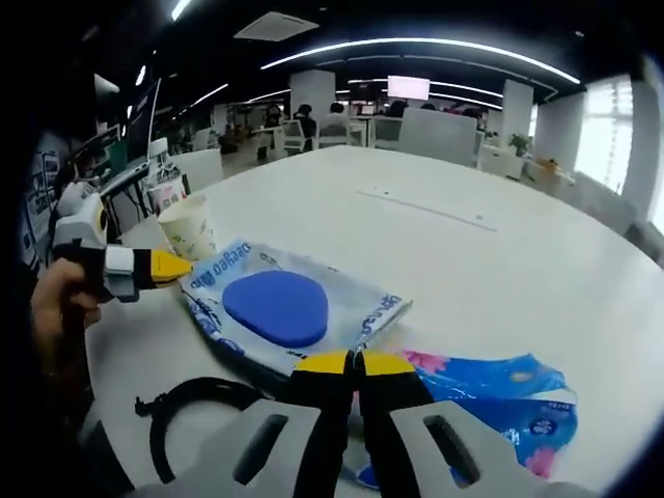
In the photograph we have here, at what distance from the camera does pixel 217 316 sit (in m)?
0.17

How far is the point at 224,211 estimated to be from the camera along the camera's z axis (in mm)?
394

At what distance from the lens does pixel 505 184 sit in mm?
633

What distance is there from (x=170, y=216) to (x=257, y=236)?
0.455ft

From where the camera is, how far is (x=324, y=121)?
2661mm

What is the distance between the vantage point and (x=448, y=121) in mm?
983

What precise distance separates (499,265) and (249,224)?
0.40m

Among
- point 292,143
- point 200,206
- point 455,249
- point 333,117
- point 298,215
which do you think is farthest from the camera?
point 292,143

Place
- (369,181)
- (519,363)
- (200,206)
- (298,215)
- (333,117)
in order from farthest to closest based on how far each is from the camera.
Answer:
(333,117) > (369,181) > (298,215) > (200,206) > (519,363)

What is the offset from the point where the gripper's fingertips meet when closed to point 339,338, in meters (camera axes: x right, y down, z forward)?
(-0.020, 0.012, 0.034)

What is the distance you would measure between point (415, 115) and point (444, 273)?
1201mm

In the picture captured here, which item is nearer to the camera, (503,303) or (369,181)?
(503,303)

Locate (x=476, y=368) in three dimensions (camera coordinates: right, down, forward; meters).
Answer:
(0.083, 0.077, 0.112)

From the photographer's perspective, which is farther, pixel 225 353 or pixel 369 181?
pixel 369 181

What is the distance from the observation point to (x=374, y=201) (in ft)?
1.36

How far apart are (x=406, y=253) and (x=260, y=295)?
0.18 m

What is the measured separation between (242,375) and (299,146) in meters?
3.47

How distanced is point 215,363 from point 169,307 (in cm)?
11.0

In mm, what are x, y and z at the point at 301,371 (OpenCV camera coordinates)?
(-21, 51, 83)

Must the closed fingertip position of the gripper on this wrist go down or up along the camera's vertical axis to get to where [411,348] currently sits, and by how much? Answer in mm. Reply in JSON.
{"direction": "down", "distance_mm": 26}

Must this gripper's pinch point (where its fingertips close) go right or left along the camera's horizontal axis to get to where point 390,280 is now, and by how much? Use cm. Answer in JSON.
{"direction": "right", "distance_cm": 3.3}

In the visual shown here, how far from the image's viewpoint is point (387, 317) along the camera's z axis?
0.17 metres

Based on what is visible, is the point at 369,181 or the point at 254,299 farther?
the point at 369,181

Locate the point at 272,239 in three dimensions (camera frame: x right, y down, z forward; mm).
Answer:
(-114, -20, 306)

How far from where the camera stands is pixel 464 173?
0.67m

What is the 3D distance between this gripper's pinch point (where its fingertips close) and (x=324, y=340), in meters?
0.05

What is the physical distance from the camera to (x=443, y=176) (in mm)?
601
